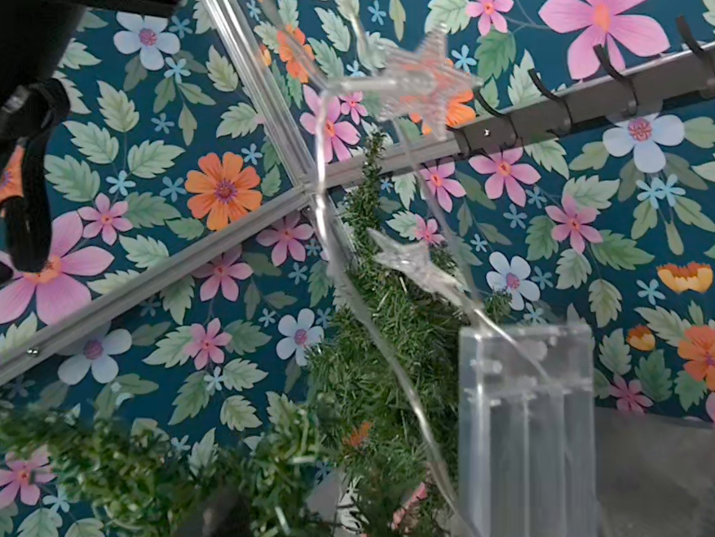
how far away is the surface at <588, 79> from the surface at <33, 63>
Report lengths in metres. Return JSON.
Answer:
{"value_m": 0.506}
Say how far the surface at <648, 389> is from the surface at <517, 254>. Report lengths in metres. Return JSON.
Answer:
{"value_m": 0.235}
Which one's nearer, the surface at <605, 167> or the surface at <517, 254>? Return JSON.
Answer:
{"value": "surface at <605, 167>"}
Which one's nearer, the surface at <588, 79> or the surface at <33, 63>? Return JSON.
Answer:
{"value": "surface at <33, 63>"}
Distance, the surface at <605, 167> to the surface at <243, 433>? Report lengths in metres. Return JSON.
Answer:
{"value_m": 0.683}
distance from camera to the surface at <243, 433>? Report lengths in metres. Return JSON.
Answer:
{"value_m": 0.954}
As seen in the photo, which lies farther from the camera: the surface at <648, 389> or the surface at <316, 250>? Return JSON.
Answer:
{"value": "surface at <316, 250>"}
